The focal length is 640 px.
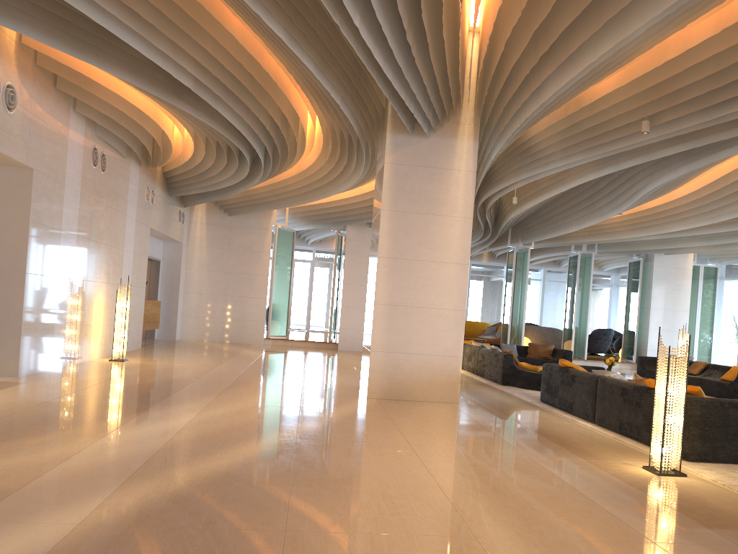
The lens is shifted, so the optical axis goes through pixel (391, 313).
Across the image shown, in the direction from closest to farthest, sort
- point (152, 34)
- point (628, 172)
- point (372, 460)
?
point (372, 460) < point (152, 34) < point (628, 172)

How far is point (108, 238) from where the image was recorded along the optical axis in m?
11.0

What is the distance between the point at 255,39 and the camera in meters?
7.24

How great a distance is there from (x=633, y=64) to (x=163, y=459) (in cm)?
628

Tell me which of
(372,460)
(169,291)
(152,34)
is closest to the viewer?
(372,460)

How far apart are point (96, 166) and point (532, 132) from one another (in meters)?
6.80

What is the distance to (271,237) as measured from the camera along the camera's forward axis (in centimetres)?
1800

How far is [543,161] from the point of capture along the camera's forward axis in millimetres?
9719

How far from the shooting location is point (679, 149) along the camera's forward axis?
8263 mm

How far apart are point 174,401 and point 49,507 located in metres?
3.74

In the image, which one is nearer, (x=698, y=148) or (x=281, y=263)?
(x=698, y=148)

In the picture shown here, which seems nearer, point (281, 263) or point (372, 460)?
point (372, 460)

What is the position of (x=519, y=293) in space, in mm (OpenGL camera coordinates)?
(3904, 605, -19367)

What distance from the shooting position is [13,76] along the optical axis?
726cm

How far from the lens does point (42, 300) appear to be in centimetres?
849

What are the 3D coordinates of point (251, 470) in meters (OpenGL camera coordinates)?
(-0.95, -1.07, -4.35)

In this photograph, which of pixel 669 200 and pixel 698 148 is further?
pixel 669 200

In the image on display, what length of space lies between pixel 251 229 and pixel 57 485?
1474 centimetres

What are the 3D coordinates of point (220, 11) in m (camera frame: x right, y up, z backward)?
(-1.70, 3.03, -6.40)

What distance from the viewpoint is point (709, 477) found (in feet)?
16.9

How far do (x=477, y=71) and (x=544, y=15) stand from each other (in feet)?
9.66

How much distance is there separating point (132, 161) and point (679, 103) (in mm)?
9496

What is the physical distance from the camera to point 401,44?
6310 mm
